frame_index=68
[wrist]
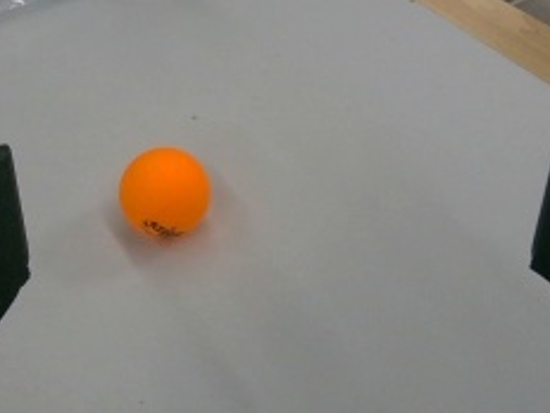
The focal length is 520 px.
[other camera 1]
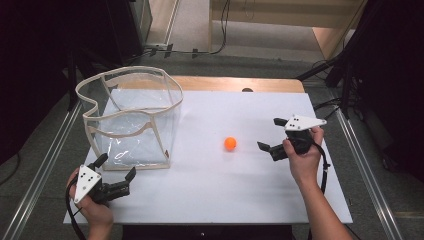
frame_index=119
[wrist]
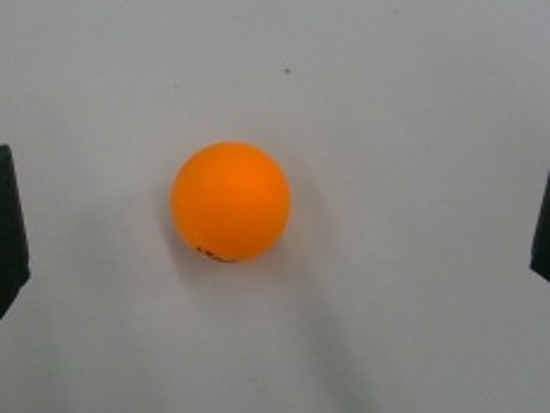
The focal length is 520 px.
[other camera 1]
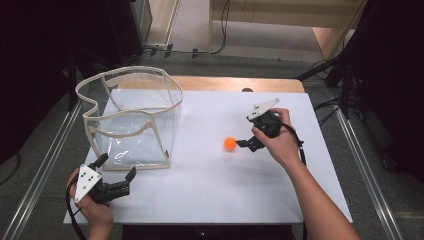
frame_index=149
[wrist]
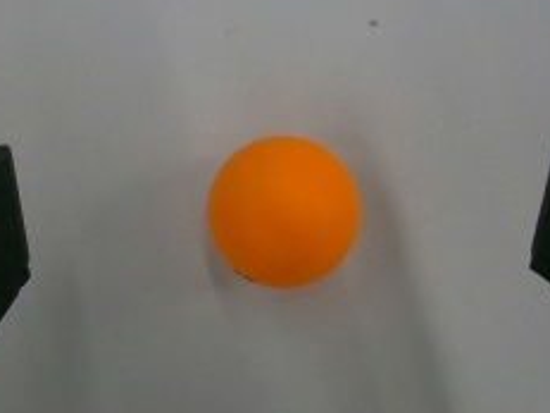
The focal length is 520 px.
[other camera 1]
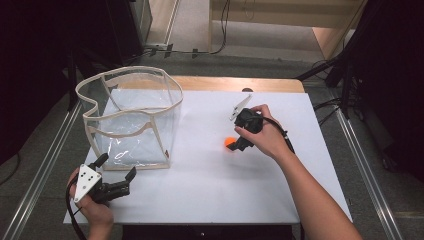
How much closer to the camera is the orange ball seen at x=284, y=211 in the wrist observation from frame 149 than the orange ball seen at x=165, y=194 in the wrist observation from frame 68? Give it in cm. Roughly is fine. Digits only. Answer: 9
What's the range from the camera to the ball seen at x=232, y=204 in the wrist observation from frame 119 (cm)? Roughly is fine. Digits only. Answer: 16
